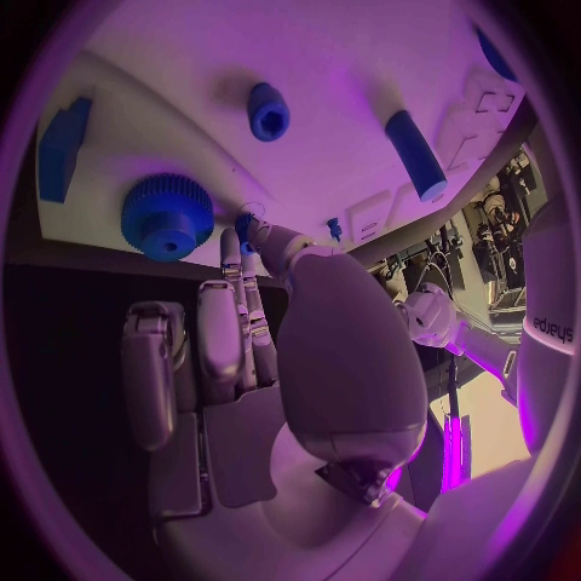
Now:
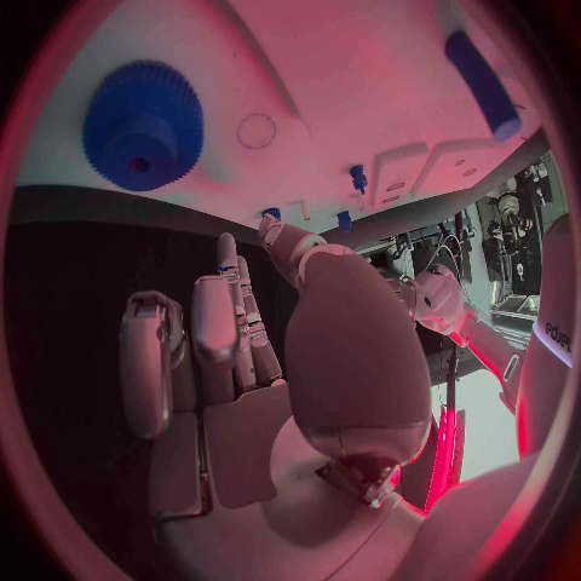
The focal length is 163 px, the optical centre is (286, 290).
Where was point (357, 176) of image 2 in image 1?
[333, 227]
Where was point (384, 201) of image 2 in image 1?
[362, 238]
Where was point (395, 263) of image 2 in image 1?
[388, 283]
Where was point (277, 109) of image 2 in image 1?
[265, 197]
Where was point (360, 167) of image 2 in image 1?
[335, 220]
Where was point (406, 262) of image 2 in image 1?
[398, 281]
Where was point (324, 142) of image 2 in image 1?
[303, 210]
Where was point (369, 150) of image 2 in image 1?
[340, 207]
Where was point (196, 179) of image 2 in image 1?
[205, 245]
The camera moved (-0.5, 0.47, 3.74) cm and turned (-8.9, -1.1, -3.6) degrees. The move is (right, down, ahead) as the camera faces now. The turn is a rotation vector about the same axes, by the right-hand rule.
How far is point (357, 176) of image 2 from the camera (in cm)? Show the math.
Same point in image 1: (333, 227)
Lens distortion: too large to triangulate
Estimated depth: about 13.3 cm
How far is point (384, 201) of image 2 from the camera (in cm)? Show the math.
Same point in image 1: (362, 238)
Lens distortion: too large to triangulate
Estimated depth: about 20.0 cm
